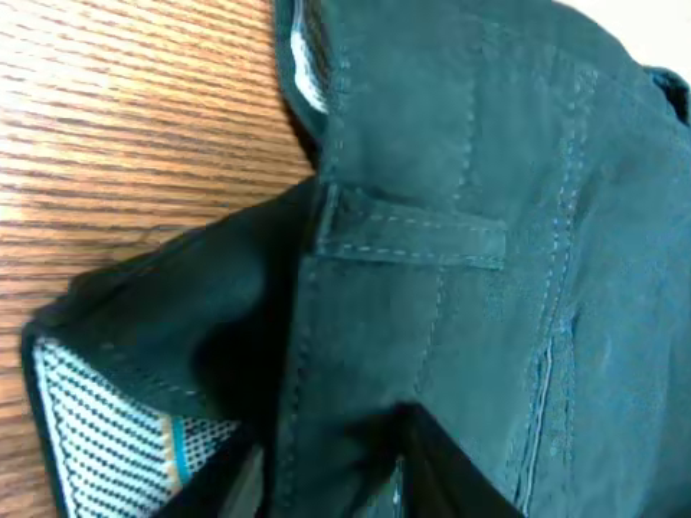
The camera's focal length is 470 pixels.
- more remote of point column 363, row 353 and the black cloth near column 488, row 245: the black cloth near column 488, row 245
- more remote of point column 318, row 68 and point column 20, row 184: point column 318, row 68
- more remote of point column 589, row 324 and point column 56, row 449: point column 589, row 324
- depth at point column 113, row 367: 81 millimeters
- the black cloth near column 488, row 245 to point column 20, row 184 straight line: 106 millimeters
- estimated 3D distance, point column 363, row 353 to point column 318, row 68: 64 millimeters
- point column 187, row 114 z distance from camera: 91 millimeters
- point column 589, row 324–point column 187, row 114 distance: 169 millimeters
